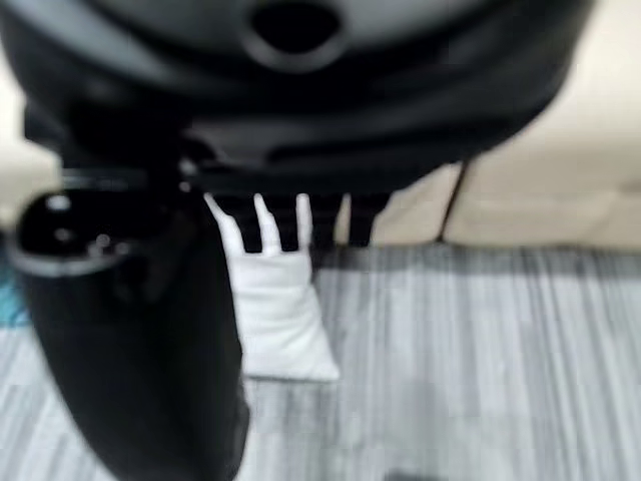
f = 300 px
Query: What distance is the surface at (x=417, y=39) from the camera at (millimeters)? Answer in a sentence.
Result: The surface at (x=417, y=39) appears at a camera distance of 42 mm.
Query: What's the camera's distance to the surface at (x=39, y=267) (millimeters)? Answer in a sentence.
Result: Relative to the camera, the surface at (x=39, y=267) sits at a depth of 63 mm.
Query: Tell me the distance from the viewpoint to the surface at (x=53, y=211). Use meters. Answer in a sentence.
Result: Measured from the camera, the surface at (x=53, y=211) is 0.073 m away.
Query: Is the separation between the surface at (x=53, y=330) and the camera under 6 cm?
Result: No.
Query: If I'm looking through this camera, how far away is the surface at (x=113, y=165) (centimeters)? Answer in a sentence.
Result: Looking through the camera, the surface at (x=113, y=165) is about 6.9 cm away.
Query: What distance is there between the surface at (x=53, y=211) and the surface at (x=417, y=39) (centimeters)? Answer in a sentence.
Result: The actual distance between the surface at (x=53, y=211) and the surface at (x=417, y=39) is close to 8.6 cm.
